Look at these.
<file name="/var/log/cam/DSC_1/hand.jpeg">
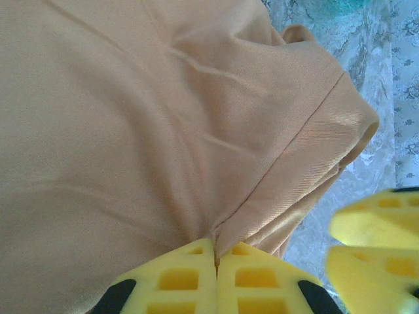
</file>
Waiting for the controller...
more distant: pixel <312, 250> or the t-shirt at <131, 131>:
pixel <312, 250>
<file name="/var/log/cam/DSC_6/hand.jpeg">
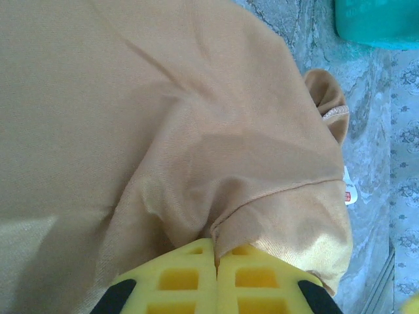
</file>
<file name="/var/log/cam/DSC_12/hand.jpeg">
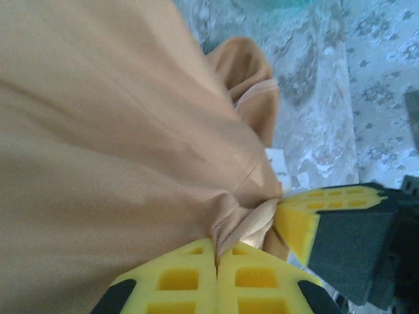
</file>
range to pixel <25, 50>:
94 millimeters
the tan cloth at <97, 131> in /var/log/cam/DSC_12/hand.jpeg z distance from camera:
104 millimeters
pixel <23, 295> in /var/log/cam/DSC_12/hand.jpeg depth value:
87 millimeters
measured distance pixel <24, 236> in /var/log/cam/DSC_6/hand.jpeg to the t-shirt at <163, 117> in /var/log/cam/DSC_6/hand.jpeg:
72 millimeters
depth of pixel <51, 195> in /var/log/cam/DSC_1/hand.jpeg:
96 millimeters
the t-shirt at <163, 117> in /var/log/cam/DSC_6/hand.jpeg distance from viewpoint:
121 millimeters
